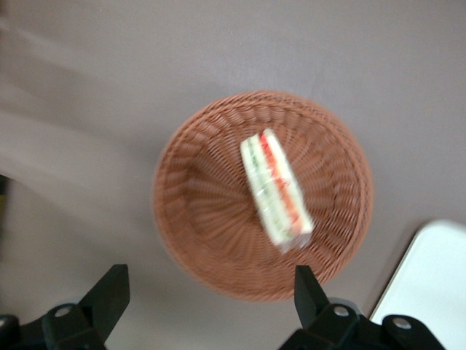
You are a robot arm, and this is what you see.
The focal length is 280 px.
Say how far the tool tip is from the round reddish-brown wicker basket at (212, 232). Report lengths in inches.
10.8
